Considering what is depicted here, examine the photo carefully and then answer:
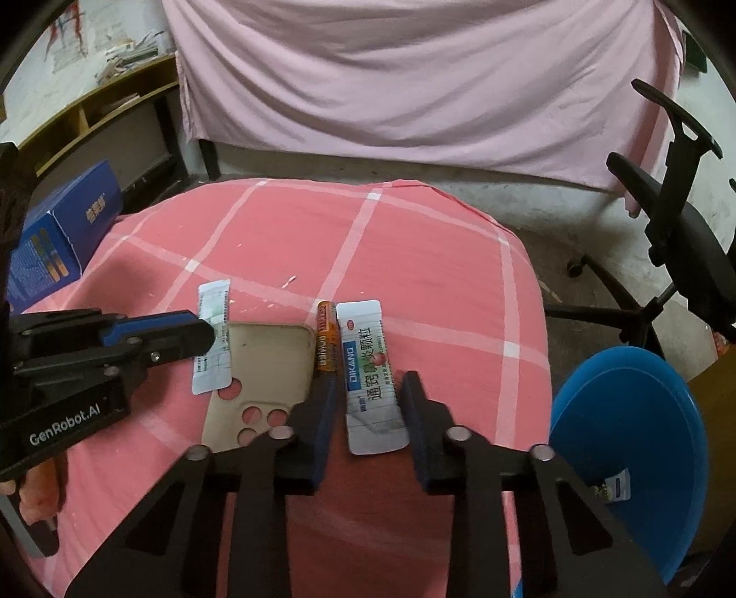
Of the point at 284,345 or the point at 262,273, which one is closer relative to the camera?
the point at 284,345

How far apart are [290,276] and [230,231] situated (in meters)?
0.07

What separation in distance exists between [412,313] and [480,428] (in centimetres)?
6.7

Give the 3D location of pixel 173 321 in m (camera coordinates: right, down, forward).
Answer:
(-0.096, 0.008, 0.118)

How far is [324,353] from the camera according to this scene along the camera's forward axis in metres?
0.12

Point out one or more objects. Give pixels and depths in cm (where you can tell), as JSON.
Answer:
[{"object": "white-and-blue sachet", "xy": [370, 368], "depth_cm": 12.2}, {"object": "blue box", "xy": [54, 239]}, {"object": "blue bin", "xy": [634, 423]}, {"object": "battery", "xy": [325, 338], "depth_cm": 13.1}]

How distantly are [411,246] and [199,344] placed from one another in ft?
0.44

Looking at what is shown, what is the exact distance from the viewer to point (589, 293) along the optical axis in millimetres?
755

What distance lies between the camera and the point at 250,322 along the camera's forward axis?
139 mm

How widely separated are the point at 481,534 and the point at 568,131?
3.181 ft

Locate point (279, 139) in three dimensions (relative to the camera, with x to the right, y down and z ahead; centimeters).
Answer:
(-30.1, -59.2, 83.8)

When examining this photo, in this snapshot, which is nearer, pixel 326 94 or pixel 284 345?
pixel 284 345

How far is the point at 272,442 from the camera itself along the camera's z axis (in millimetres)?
71

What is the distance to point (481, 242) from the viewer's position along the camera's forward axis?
18.3cm

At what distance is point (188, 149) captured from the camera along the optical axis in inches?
41.08

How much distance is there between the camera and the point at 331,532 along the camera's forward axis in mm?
75

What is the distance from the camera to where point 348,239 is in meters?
0.18

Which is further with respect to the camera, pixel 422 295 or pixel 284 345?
pixel 422 295
